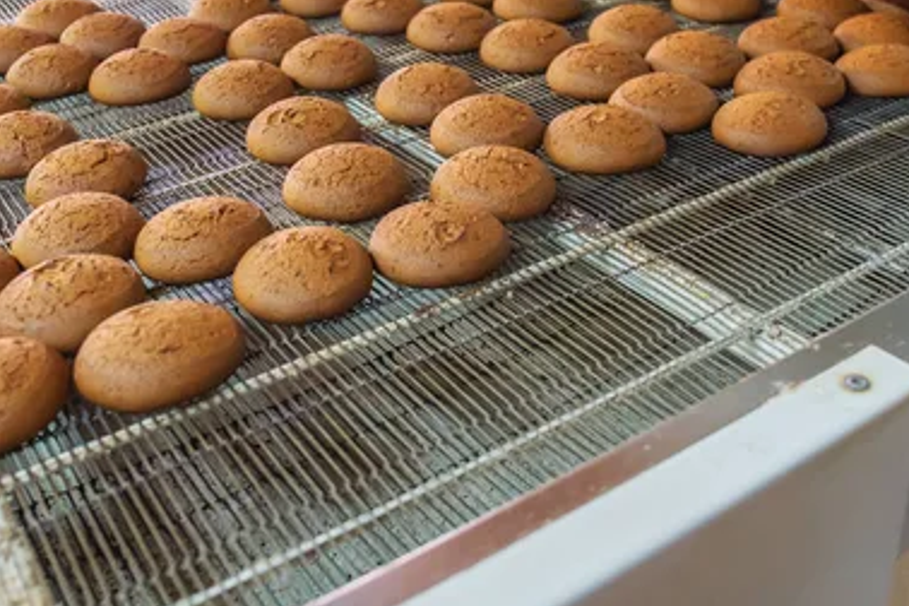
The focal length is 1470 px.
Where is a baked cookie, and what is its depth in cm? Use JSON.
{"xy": [157, 354], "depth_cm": 58.5}
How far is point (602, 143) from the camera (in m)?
0.748
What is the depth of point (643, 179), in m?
0.745
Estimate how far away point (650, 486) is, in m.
0.487
